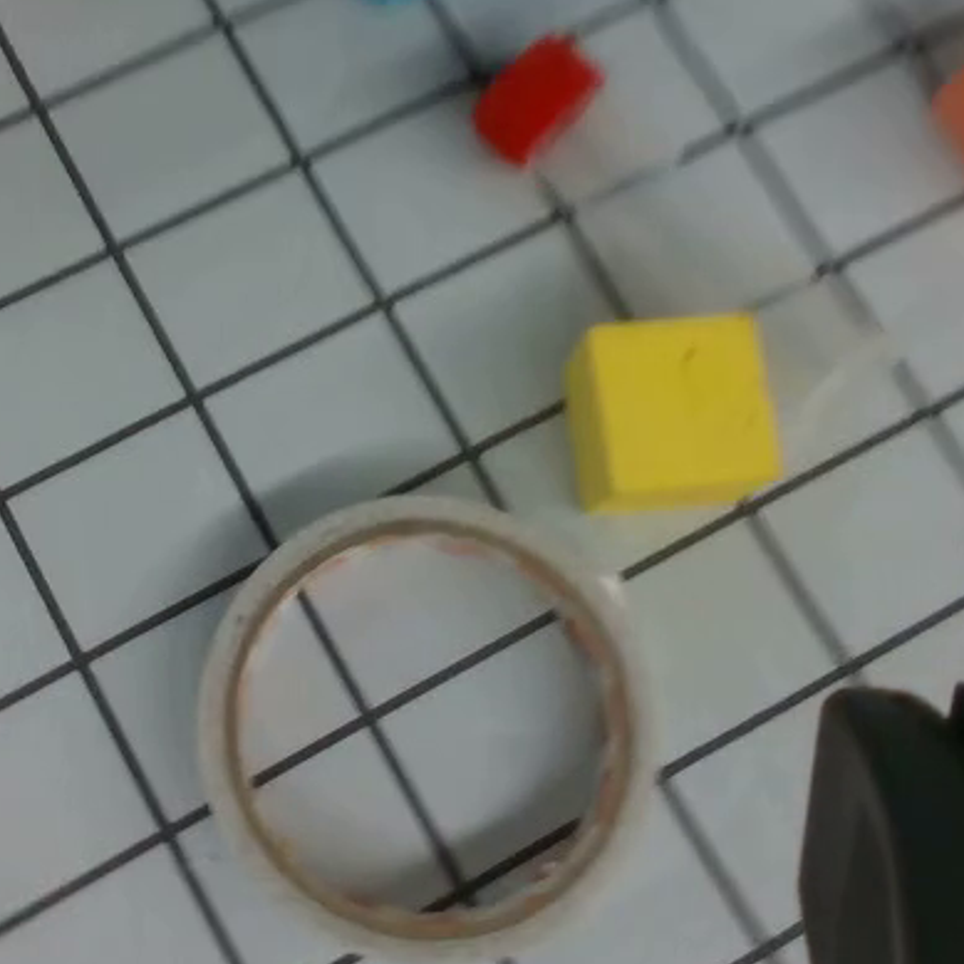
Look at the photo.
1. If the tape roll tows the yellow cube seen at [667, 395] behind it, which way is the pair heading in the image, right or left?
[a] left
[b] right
[a] left
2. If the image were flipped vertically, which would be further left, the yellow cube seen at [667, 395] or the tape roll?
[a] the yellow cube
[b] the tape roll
[b] the tape roll
